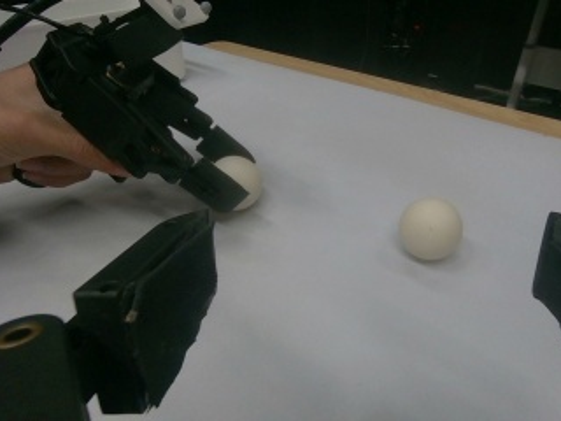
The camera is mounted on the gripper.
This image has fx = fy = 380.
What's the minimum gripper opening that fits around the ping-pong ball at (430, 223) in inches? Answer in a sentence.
To fit around the ping-pong ball at (430, 223), the fingers should spread 1.5 in.
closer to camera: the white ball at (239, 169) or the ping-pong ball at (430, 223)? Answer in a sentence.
Of the ping-pong ball at (430, 223) and the white ball at (239, 169), the one nearer the lens is the ping-pong ball.
